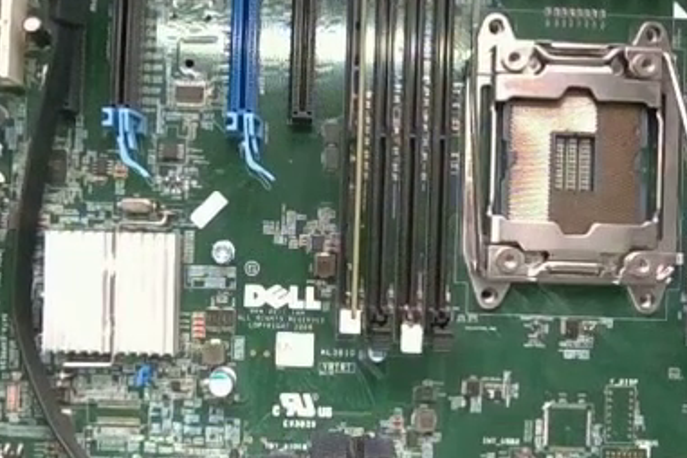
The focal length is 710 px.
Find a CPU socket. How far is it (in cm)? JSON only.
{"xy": [570, 121], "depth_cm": 24.7}
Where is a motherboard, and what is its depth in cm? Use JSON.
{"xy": [419, 172], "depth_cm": 24.7}
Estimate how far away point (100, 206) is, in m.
0.25
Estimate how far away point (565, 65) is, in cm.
24.6
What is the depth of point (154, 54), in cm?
24.8
